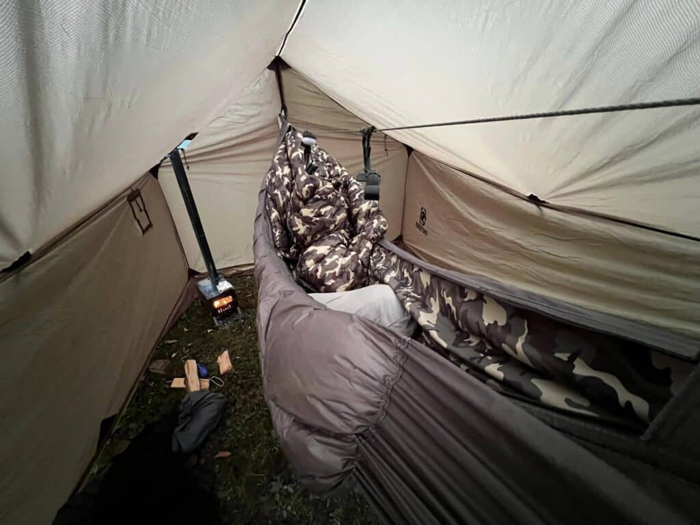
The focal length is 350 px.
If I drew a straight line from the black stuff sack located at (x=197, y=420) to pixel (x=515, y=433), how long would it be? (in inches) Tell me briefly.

~53.9 in

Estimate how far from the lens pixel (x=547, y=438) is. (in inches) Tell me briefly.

27.3 in or so.

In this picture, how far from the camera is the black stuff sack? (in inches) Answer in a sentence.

It's about 61.2 in away.

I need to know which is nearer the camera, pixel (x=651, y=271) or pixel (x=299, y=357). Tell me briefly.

Pixel (x=299, y=357), I think.

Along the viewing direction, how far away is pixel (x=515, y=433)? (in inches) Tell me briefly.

Approximately 28.2 in.

